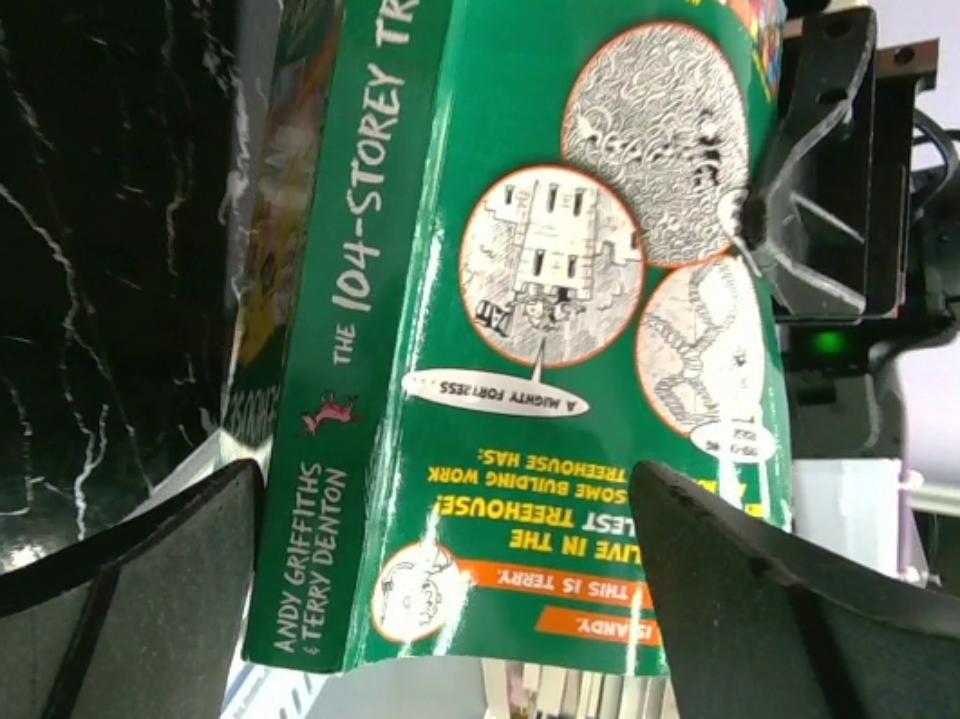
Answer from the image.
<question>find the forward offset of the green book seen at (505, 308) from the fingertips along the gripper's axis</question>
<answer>31 mm from the fingertips.</answer>
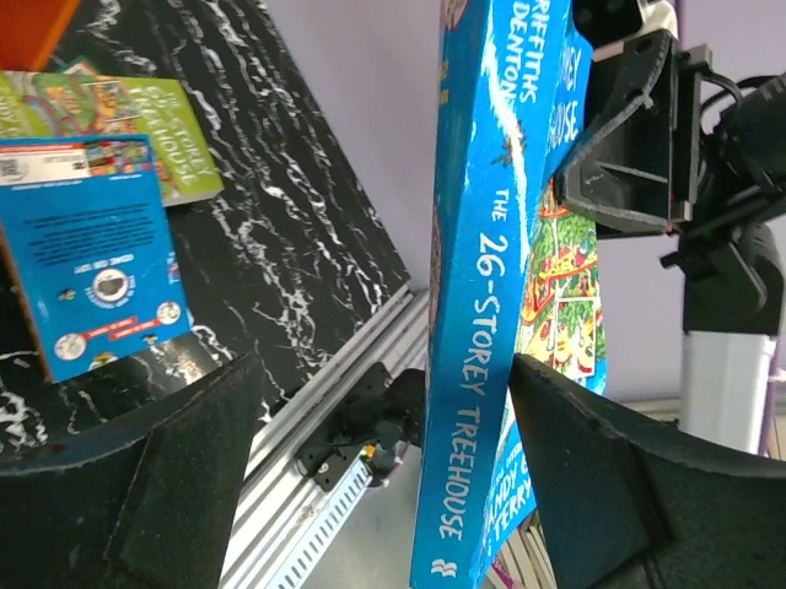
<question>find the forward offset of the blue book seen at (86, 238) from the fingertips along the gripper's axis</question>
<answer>220 mm from the fingertips.</answer>
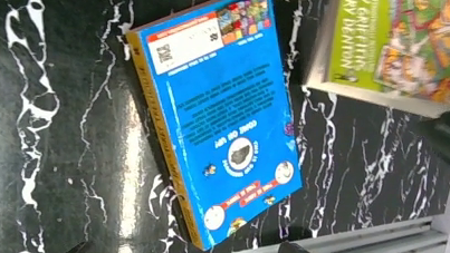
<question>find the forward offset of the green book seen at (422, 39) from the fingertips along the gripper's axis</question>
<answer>278 mm from the fingertips.</answer>
